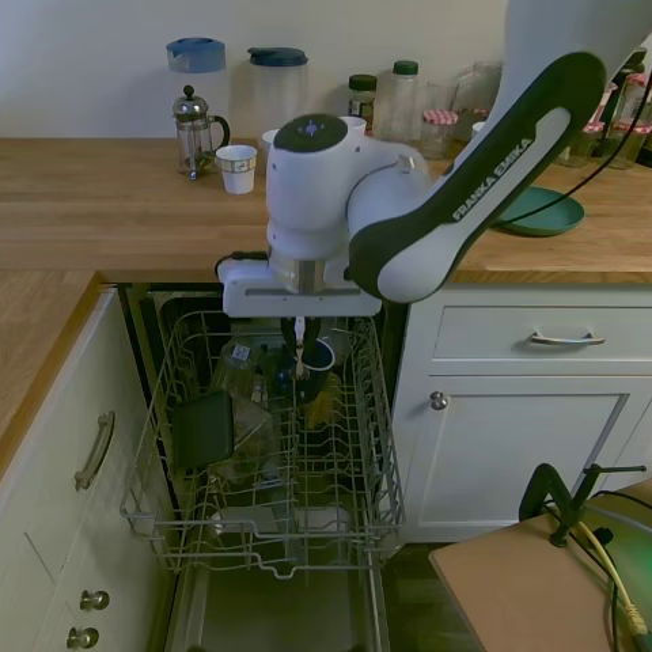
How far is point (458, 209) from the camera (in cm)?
45.1
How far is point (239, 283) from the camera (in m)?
0.643
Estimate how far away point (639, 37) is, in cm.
40.6
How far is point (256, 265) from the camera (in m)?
0.641
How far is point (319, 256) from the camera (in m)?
0.582
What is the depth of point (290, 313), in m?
0.686
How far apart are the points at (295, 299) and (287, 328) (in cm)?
6.4
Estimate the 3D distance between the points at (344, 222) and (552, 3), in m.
0.258
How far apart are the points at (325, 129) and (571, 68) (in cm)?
20.9
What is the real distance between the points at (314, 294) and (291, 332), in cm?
8.3
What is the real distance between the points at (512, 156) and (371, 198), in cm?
13.5
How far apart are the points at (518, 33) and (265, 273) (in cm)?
34.4
